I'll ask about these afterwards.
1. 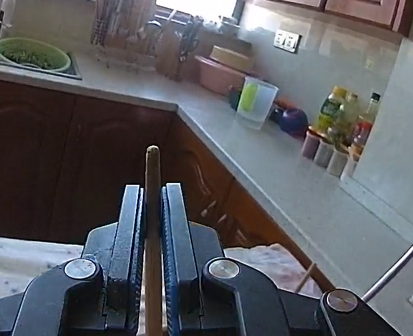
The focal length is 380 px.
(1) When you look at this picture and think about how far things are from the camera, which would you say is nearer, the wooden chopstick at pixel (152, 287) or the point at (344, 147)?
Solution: wooden chopstick at pixel (152, 287)
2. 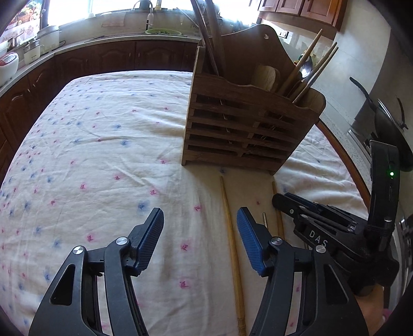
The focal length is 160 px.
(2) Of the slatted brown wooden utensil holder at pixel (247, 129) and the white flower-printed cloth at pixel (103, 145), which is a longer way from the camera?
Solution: white flower-printed cloth
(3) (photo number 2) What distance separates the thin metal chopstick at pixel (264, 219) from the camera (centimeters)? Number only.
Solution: 17.1
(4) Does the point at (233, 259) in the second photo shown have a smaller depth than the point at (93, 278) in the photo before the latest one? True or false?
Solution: False
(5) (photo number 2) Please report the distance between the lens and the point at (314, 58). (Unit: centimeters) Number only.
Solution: 12.9
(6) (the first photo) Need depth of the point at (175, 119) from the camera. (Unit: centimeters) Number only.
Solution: 134.9
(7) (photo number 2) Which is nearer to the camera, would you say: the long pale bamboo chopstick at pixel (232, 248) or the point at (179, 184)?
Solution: long pale bamboo chopstick at pixel (232, 248)
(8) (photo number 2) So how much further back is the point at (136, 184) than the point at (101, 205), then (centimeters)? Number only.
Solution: 2.6
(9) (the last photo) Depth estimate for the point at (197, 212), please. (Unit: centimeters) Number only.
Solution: 16.4
